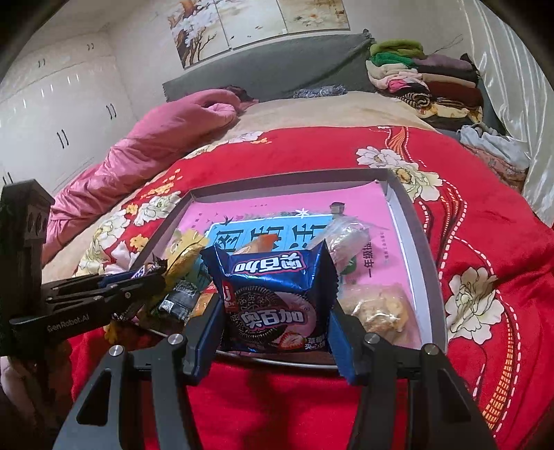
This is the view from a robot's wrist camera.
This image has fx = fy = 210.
The blue Oreo packet at 273,298 is how far from the camera? Use cm. Roughly is fine. about 9 cm
Camera distance of the spot at 172,408? Use cm. Roughly is fine. about 4 cm
distance from camera to the spot at 341,141? Use cm. Roughly is fine. about 41 cm
If you stretched a string from the blue Oreo packet at 273,298 straight to the spot at 172,408, how long would it be? Use cm. Roughly is fine. about 6 cm
Say the depth of the spot at 203,387. Use cm. Roughly is fine. about 13 cm
